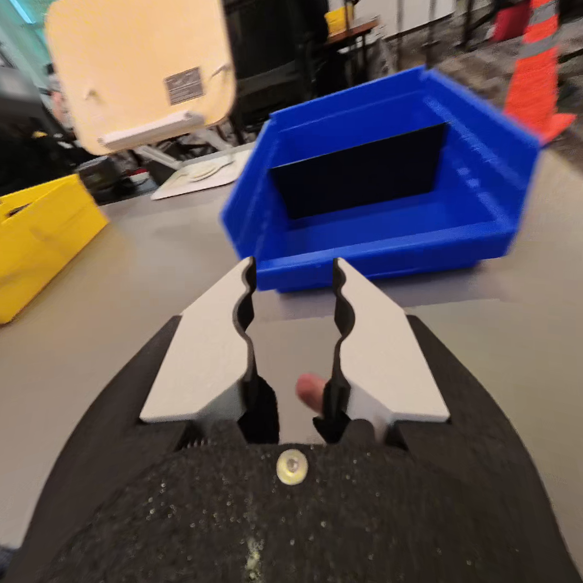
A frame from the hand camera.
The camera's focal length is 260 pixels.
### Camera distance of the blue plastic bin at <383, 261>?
It's 20.6cm away.

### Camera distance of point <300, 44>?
It's 147.5cm away.

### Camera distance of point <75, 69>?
It's 46.6cm away.

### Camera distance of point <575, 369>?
It's 15.7cm away.

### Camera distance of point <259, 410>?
It's 19.3cm away.

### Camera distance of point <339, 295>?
It's 10.4cm away.

